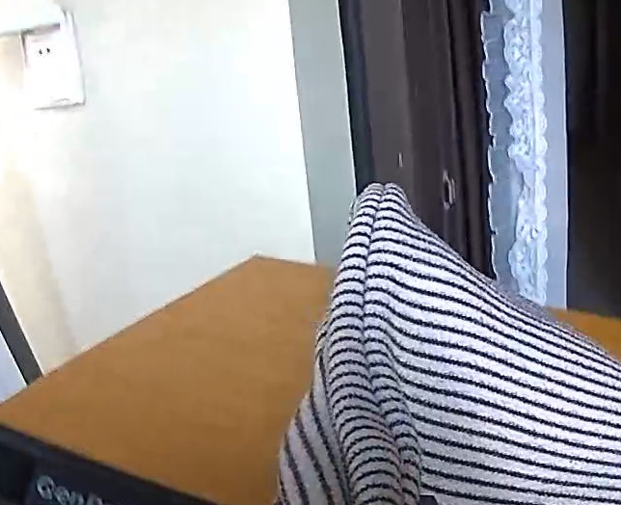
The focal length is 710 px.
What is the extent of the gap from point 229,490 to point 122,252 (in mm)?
600

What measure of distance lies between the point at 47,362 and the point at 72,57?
501mm

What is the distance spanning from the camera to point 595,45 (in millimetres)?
2961

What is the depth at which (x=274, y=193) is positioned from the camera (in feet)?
2.340

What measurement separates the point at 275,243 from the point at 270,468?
1.381 ft

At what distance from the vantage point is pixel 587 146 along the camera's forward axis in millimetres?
2880

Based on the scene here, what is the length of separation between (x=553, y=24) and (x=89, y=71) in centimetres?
57.3

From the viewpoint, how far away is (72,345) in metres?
1.019

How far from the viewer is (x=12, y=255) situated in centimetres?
102.8

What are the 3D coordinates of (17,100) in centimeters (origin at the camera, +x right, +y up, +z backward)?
(-38.6, 20.8, -88.8)

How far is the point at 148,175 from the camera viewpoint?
0.804 metres

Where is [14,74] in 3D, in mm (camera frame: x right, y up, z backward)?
(-387, 242, -876)

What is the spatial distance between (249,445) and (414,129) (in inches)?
17.56

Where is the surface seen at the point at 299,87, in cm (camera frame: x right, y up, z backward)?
(-1.1, 15.4, -66.0)

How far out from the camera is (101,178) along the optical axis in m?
0.851

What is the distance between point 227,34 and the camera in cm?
67.3

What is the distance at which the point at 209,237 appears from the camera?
0.784m

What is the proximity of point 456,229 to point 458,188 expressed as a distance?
0.049 m
